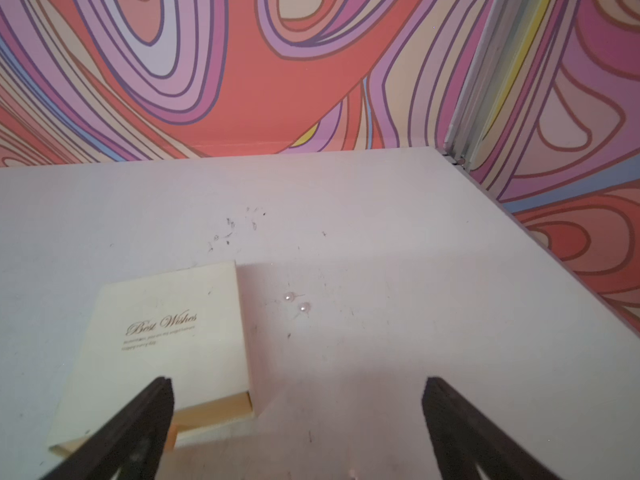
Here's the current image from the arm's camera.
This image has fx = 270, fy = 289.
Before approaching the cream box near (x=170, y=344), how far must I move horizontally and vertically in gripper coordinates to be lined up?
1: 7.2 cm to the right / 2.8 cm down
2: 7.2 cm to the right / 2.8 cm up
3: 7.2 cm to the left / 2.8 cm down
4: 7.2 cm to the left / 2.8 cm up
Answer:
3
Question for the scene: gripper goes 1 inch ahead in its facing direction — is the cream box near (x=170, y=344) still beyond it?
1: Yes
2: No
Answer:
1
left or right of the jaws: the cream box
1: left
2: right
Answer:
1
